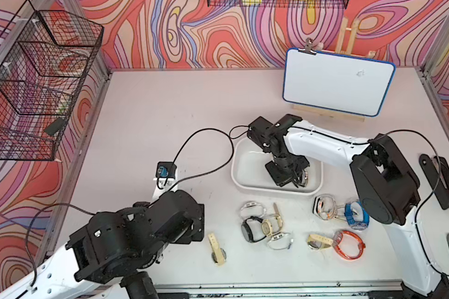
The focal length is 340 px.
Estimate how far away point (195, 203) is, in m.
0.553
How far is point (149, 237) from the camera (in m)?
0.495
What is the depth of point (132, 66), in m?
1.258
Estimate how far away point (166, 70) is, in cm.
125.5
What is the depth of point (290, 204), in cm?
90.5
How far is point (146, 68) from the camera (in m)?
1.270
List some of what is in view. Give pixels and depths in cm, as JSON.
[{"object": "small whiteboard blue frame", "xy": [303, 74], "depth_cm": 101.0}]
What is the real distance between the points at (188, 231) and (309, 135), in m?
0.289
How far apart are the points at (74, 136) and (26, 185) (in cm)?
24.3
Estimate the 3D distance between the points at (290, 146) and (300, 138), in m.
0.029
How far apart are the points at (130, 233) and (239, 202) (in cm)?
45.9
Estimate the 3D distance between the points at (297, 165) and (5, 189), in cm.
69.1
